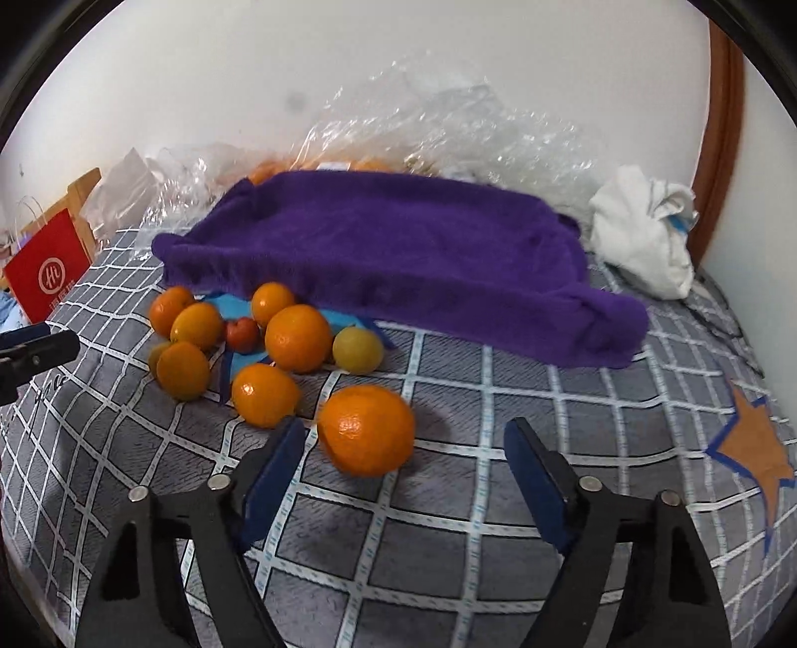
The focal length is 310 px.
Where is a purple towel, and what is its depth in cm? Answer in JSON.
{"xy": [471, 261], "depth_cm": 24.7}
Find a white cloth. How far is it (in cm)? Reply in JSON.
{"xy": [643, 221], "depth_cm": 21.8}
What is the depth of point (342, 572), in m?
0.095
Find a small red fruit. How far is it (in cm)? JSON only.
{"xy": [242, 334], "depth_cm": 17.1}
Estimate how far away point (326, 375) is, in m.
0.169
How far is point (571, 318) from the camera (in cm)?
16.3
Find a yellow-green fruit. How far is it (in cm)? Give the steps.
Pixel: (358, 352)
Edges: (333, 346), (383, 355)
Size in pixels = sqrt((383 - 333)**2 + (355 - 346)**2) = 51 px
Physical size ~ 2.7 cm
Depth = focal length * physical size / size in pixels = 310 * 2.7 / 51 = 16.4 cm
